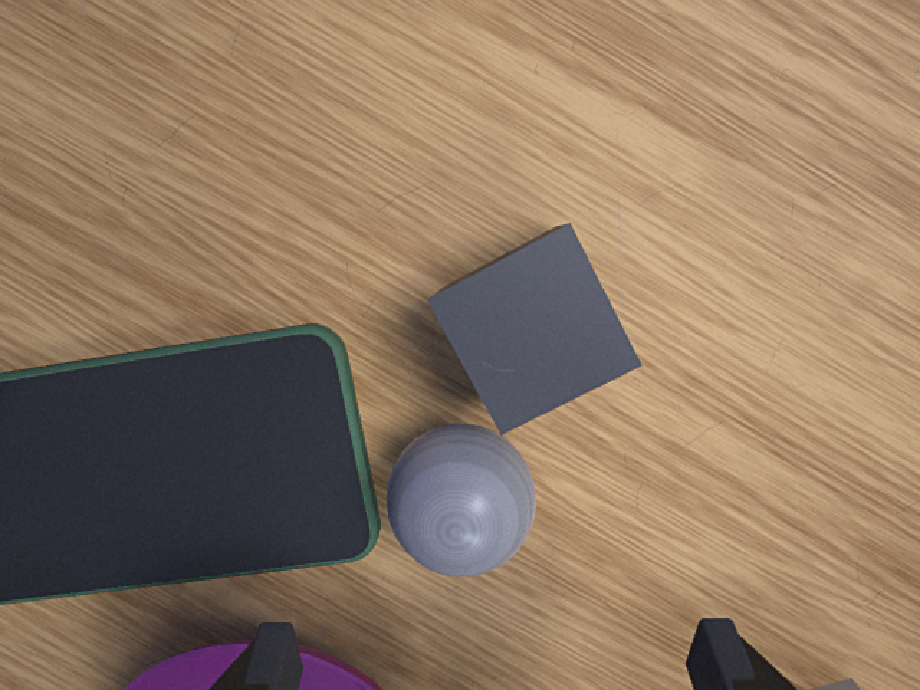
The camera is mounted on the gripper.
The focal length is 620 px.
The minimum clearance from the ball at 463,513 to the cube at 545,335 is 5 millimetres.
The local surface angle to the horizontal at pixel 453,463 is 49°.
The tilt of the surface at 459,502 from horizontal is 22°.
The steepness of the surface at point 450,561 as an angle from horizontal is 27°.
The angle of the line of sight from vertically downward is 10°.
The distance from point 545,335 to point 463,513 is 46 millimetres.
